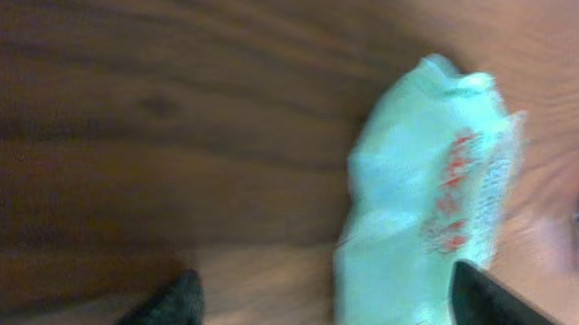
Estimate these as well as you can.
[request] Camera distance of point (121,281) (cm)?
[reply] 9.1
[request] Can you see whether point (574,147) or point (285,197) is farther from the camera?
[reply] point (574,147)
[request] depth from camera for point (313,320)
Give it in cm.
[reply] 13.4
